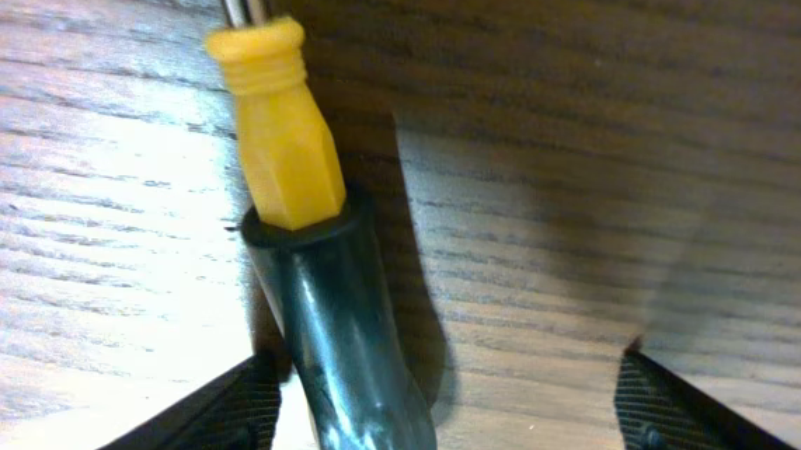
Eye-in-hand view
Q: Based on the wrist camera image, which vertical direction must the end effector shift to point directly at the screwdriver at 306,226?
Answer:
Up
The screwdriver at 306,226 - right of the hand or not?
Answer:
No
If I'm looking through this camera, how far away is the screwdriver at 306,226? [cm] Round it. Spell it out.
Answer:
Six centimetres
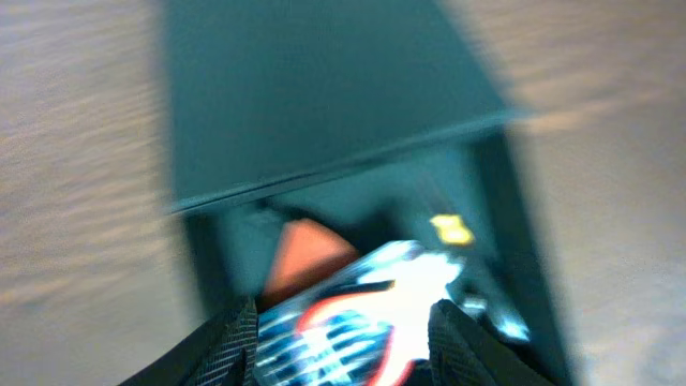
Q: Based on the wrist camera image, which vertical direction must the end effector shift to point directly at the lid at 323,84?
Answer:
Up
The lid at 323,84 - right of the hand or not?
Answer:
No
If I'm looking through this camera, how far away is the lid at 323,84? [cm] Round it. Spell it out.
Answer:
Twenty-one centimetres
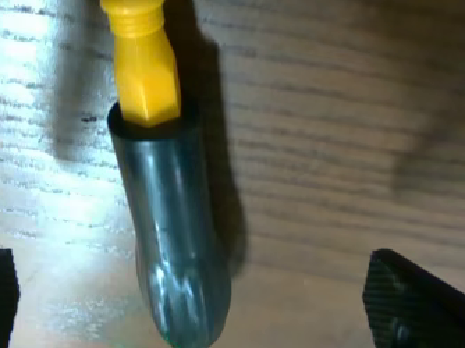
Q: Based on the wrist camera image, which vertical direction must the end effector shift to point directly at the screwdriver at 153,117?
Answer:
Up
If I'm looking through this camera, how far away is the screwdriver at 153,117? [cm] Round it. Spell it out.
Answer:
Eight centimetres
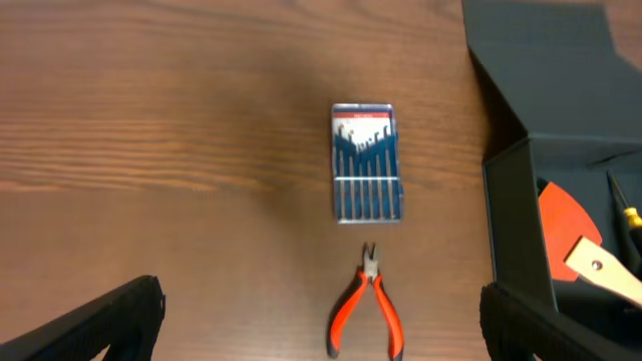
If I'm looking through this camera, how far away is the screwdriver at 618,196? [cm] Round it. Spell it out.
Answer:
Thirty-six centimetres
